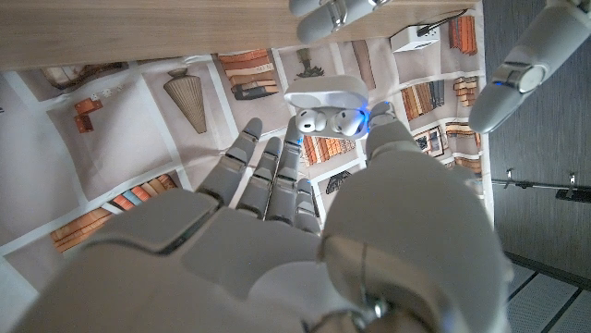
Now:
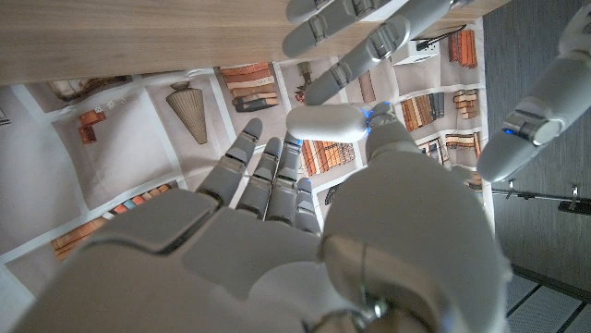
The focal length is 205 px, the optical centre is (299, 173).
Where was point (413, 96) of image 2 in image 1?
[413, 84]
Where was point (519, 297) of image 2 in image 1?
[517, 284]
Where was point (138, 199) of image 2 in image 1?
[138, 190]
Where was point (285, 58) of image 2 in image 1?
[285, 44]
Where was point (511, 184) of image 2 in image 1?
[509, 174]
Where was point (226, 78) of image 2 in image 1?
[225, 65]
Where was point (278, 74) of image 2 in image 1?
[277, 61]
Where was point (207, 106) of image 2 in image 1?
[205, 94]
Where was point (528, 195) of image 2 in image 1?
[526, 184]
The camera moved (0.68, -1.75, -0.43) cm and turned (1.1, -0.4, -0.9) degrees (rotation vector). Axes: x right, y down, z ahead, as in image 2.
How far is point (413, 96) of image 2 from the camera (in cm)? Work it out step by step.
In image 1: (413, 84)
Lens distortion: small, but non-square pixels can throw off triangulation
Estimated depth ≈ 73.0 cm
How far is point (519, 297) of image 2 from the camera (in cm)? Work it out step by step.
In image 1: (517, 284)
Lens distortion: small, but non-square pixels can throw off triangulation
Estimated depth ≈ 144.2 cm
